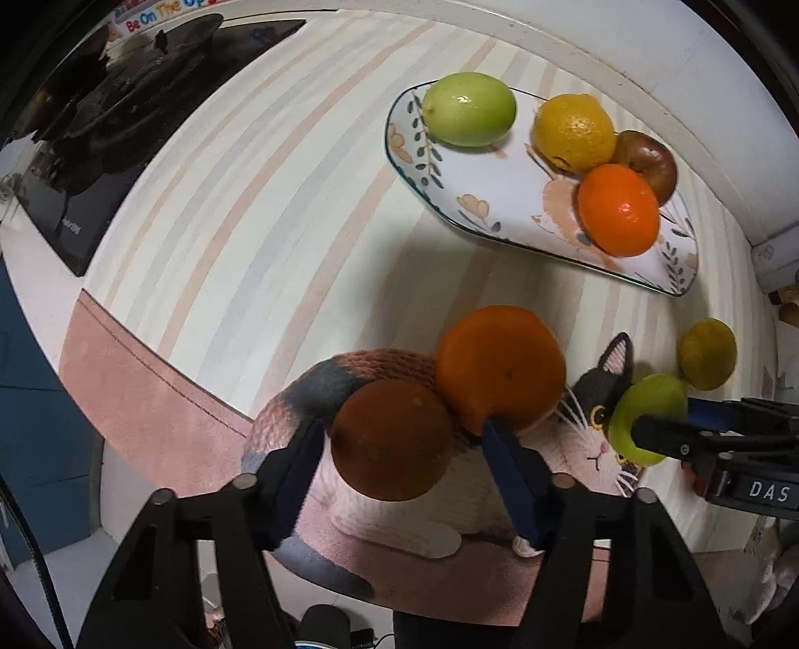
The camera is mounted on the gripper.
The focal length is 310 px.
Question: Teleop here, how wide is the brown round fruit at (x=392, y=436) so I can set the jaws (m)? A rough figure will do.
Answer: It's about 0.05 m across.

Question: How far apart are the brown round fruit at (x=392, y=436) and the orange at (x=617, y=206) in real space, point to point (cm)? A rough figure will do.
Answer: About 18 cm, straight-line.

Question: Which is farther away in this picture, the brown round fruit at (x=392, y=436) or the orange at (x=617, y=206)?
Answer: I'd go with the orange.

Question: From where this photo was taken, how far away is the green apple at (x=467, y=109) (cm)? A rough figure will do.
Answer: Roughly 14 cm from the viewpoint.

